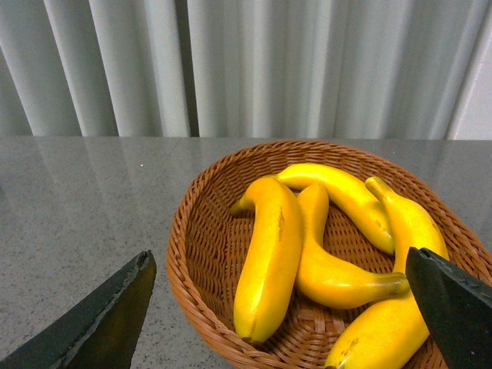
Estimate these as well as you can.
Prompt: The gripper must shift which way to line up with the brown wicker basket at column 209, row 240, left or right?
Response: left

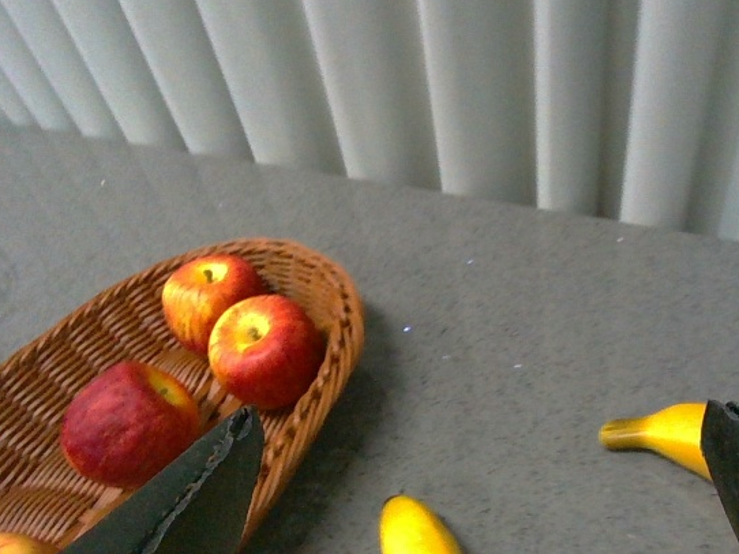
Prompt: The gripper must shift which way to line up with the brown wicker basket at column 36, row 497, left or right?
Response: left

